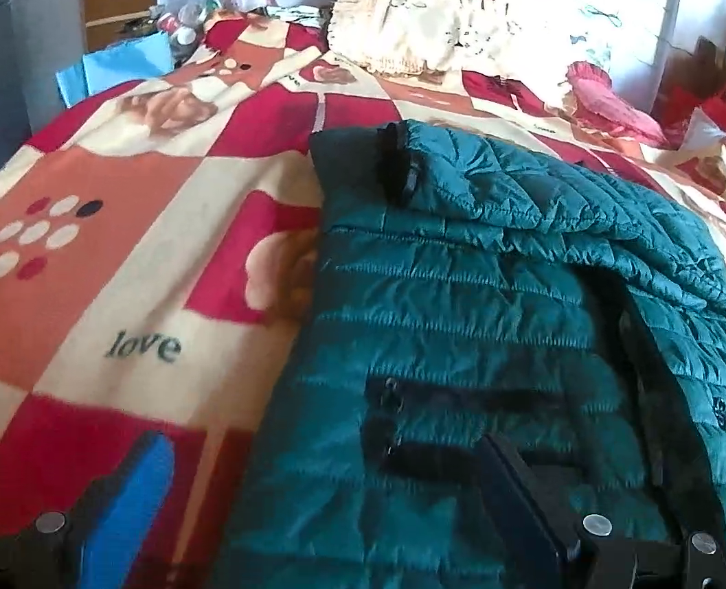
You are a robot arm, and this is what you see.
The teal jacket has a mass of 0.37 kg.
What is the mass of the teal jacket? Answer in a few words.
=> 0.37 kg
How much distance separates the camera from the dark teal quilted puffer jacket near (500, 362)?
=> 0.235m
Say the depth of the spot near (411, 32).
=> 0.996m
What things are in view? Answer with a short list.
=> Teal puffer jacket, patterned bed cover, gripper fingers, cream cloth, pink item, light blue item
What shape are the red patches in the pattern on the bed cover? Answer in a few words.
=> Roughly rectangular
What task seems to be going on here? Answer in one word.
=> Folding
